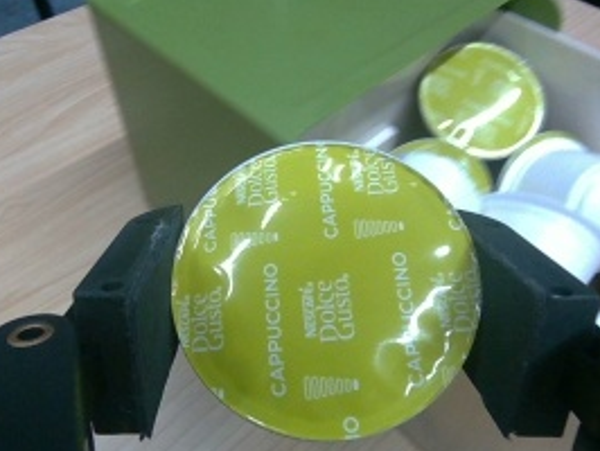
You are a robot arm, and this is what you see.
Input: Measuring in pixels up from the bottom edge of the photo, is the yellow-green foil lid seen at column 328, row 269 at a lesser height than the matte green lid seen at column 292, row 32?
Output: Yes.
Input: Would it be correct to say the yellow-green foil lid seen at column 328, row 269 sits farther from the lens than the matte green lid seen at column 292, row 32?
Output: No.
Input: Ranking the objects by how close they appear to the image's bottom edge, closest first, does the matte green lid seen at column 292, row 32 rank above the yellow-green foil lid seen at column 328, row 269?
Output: No.
